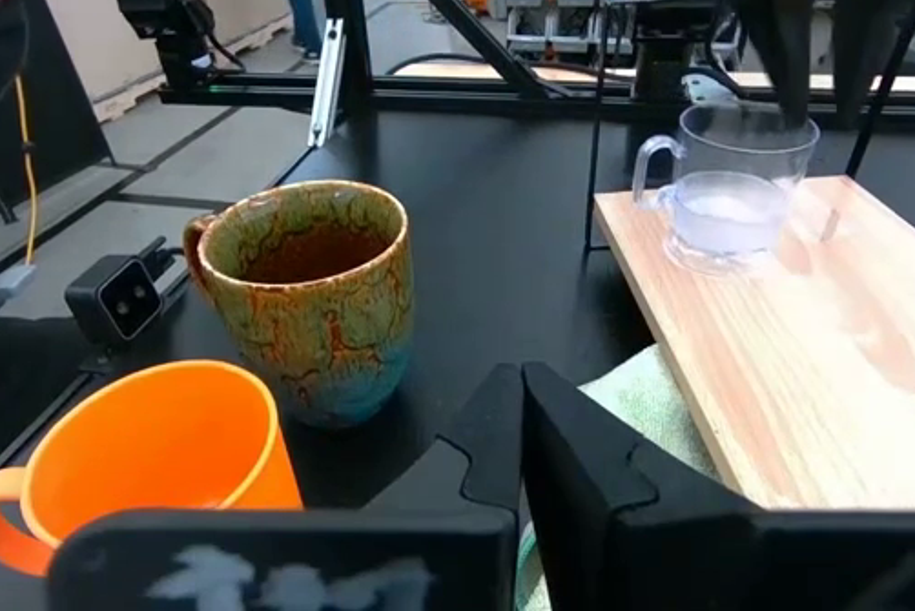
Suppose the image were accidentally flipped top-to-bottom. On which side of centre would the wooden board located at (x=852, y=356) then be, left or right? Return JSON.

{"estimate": "right"}

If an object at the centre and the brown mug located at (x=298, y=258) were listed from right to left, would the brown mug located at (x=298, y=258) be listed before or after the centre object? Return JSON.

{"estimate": "after"}

